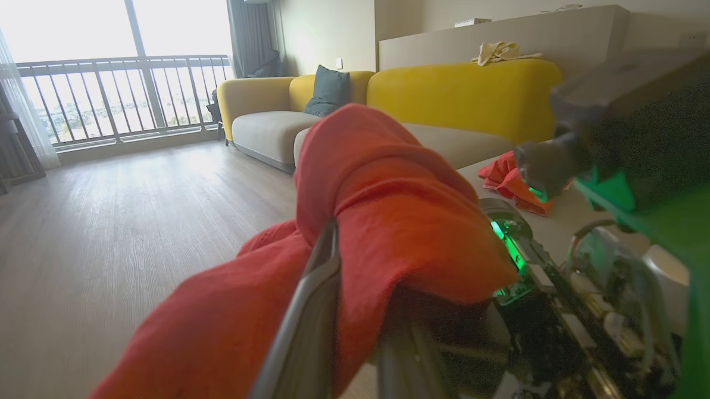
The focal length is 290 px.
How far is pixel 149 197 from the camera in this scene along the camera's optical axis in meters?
1.68

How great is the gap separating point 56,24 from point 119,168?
1417 millimetres

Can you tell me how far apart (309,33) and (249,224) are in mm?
2138

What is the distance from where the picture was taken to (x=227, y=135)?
8.582 ft

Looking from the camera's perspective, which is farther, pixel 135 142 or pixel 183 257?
pixel 135 142

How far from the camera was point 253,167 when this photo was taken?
2.10m

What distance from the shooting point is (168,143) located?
2.88 meters

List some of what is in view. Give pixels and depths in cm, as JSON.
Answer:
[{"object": "yellow sofa", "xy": [459, 94], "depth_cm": 136.2}, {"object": "balcony railing", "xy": [113, 88], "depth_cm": 268.1}]

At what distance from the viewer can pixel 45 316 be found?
2.811 feet

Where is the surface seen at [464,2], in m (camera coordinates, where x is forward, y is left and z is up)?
(1.798, -0.705, 1.277)

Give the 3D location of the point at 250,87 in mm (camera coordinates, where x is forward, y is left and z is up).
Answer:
(2460, 892, 958)

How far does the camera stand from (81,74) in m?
2.48

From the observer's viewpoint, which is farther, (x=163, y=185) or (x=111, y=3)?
(x=111, y=3)

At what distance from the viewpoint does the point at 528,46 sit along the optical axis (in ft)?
4.29

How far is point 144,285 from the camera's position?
974 mm

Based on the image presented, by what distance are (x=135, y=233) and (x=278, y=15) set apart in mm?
2673

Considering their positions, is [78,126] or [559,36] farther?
[78,126]

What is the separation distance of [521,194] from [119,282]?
1.24 m
